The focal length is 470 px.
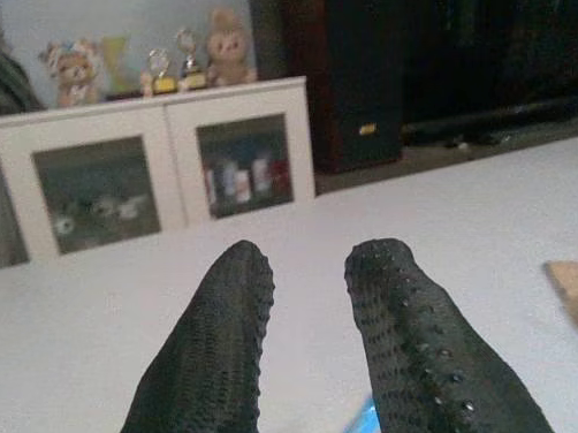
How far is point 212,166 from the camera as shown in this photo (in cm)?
113.3

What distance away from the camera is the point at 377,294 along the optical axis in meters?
0.09

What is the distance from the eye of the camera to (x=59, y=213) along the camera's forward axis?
995mm

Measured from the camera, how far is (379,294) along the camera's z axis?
84mm

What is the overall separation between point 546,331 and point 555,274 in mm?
90

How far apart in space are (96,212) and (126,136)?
18.4 centimetres

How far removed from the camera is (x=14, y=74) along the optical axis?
1134mm

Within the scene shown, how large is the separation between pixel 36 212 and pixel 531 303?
928 mm

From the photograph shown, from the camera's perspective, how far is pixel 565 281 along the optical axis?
0.38 m

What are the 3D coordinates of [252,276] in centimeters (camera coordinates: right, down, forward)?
(-0.7, 1.1, 8.7)

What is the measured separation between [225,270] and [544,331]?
0.31 meters

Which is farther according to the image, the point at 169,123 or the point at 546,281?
the point at 169,123

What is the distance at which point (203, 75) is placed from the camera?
4.238 feet

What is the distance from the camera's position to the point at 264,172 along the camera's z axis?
1190 millimetres

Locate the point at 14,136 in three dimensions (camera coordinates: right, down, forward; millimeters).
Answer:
(-547, -159, 905)

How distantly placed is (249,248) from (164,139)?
3.236 feet

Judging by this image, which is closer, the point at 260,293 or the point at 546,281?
the point at 260,293

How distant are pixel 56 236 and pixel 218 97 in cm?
47.2

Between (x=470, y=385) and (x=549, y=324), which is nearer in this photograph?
(x=470, y=385)

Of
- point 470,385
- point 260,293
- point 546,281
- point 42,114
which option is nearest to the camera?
point 470,385

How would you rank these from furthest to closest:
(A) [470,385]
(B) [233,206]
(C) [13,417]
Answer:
(B) [233,206] → (C) [13,417] → (A) [470,385]

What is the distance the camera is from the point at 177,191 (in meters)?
1.07

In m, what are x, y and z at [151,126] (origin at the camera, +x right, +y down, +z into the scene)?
(-0.301, -0.196, 1.009)
